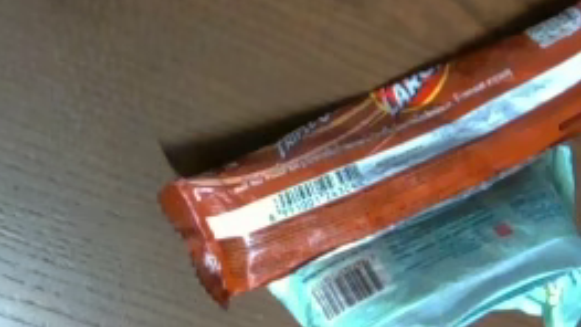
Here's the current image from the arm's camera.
1. How far into the scene is the spot at pixel 32,206, counting from the camera? Reply in plain English.
Somewhere near 235 mm.
2. How far into the scene is the spot at pixel 237,180, counting from the camera? Reply in plain English.
Somewhere near 236 mm.
3. How far into the scene is the spot at pixel 32,306, counting from the camera? Reply in plain English.
Somewhere near 245 mm.
